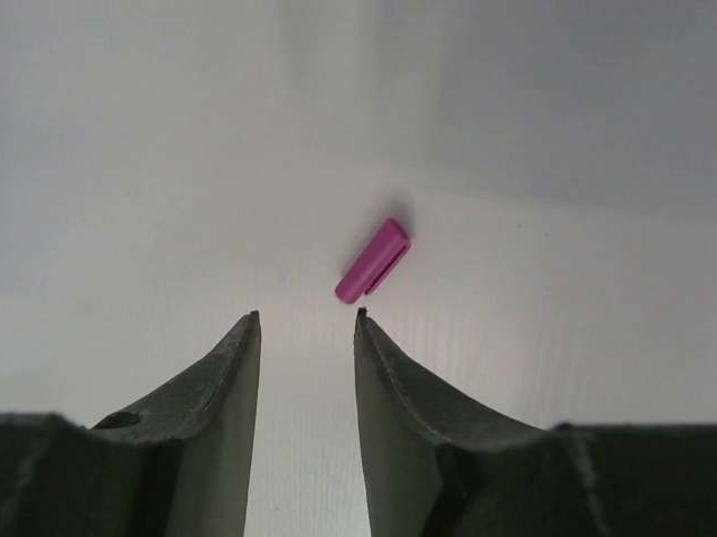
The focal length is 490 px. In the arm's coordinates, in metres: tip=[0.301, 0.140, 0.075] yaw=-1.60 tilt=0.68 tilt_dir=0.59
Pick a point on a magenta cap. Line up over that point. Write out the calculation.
Magenta cap: at (390, 243)
Going straight down, the gripper lands at: (368, 266)
Gap right in the picture ≈ 0.009 m
Gap up in the picture ≈ 0.011 m
Picture right, in the arm's axes = (cos(yaw), sin(yaw)) = (cos(-1.60), sin(-1.60)) = (-0.029, -1.000)
Picture up, in the arm's axes = (-sin(yaw), cos(yaw)) = (1.000, -0.029)
Move = gap right * picture right + gap up * picture up = 0.009 * (-0.029, -1.000) + 0.011 * (1.000, -0.029) = (0.011, -0.009) m
Target = tip + move = (0.301, 0.140) + (0.011, -0.009) = (0.312, 0.131) m
Length of the move = sqrt(0.011^2 + (-0.009)^2) = 0.014 m
Lined up to begin with (within 0.02 m)? 0.014 < 0.02, so yes
